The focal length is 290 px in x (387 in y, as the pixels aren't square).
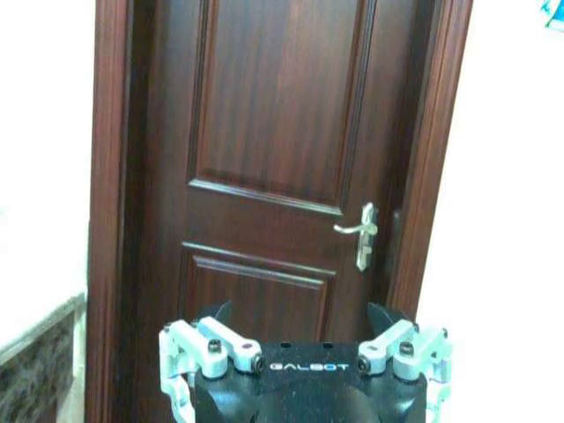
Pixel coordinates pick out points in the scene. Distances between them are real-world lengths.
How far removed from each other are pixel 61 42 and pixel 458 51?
93.5 centimetres

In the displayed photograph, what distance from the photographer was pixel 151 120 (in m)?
0.779

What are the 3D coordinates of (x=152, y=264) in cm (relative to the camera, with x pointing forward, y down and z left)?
(83.2, 11.4, 39.0)

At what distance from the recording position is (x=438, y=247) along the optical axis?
2.396 feet

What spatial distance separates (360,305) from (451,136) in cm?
41.7

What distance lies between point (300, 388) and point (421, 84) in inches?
28.78

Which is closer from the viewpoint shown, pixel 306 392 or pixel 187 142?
pixel 306 392

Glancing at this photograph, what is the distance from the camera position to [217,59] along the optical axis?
779mm

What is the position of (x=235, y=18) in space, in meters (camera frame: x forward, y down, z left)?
(0.767, -0.387, 0.135)

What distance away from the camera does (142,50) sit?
71.6cm

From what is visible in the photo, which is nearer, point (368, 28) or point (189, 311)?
point (368, 28)

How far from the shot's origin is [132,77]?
0.695 meters

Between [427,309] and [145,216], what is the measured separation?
79.1 cm

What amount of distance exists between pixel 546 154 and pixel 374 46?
1.530 feet

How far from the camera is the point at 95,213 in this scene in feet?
2.337

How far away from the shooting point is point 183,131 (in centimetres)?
79.2

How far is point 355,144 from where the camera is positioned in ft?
2.624

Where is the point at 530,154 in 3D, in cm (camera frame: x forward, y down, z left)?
(70.6, -10.6, -59.9)

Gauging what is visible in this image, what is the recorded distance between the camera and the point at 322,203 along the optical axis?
32.26 inches

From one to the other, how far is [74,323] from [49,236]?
17.5 cm

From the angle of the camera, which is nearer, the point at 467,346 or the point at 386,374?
the point at 386,374
